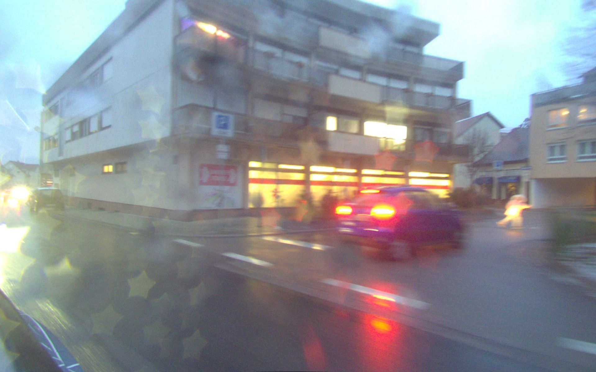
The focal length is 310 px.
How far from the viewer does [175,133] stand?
12.9 meters

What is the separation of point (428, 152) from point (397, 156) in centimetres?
258

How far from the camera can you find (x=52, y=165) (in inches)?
1263

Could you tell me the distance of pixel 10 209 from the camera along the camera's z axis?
4094 cm

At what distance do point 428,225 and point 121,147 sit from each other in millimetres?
16460

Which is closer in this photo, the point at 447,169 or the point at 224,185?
the point at 224,185

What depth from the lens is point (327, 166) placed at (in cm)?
1887

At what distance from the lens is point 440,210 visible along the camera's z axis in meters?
6.86

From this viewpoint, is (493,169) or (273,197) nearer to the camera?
(273,197)

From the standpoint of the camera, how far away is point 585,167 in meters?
23.6

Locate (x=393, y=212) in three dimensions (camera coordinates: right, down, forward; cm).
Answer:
(191, 51, 592)

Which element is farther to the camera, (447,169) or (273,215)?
(447,169)

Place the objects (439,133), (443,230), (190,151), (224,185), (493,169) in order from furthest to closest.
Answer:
1. (493,169)
2. (439,133)
3. (224,185)
4. (190,151)
5. (443,230)

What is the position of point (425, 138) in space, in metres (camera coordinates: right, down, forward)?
(9.48, -3.27, 22.25)

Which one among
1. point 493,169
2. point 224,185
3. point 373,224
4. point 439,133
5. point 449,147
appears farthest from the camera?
point 493,169

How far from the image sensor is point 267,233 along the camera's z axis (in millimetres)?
10830

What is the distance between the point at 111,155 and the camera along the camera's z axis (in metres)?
20.8

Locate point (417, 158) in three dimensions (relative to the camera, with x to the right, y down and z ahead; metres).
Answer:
(7.88, -1.61, 19.57)

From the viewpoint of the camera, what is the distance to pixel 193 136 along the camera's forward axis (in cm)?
1292

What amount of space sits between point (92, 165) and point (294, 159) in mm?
16616

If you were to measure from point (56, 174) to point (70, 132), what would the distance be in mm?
11101

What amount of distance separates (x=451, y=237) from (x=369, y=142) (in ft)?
38.2

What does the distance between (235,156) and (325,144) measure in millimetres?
4910
